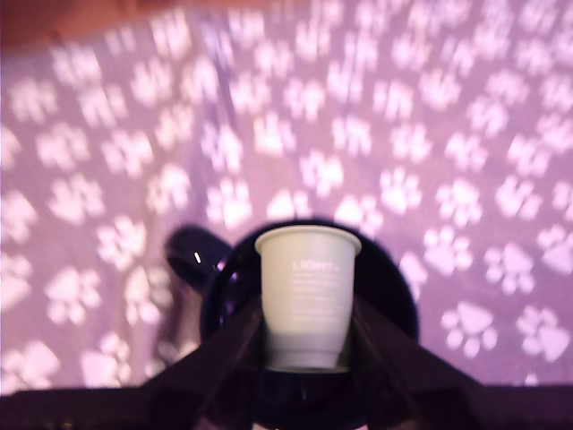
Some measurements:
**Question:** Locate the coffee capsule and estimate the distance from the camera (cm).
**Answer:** [306, 292], 11.2 cm

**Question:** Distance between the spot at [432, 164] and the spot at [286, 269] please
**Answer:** Approximately 21.6 cm.

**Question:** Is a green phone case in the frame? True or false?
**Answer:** False.

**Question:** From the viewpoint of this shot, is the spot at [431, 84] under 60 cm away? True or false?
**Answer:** True.

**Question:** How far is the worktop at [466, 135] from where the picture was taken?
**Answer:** Approximately 31.0 cm.

